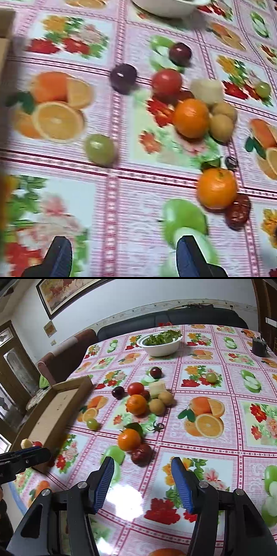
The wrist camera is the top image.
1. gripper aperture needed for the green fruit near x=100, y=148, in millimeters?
25 millimeters
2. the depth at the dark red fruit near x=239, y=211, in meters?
0.204 meters
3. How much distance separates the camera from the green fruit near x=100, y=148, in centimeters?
20.3 centimeters
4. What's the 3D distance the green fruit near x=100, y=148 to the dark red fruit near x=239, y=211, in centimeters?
12.2 centimeters
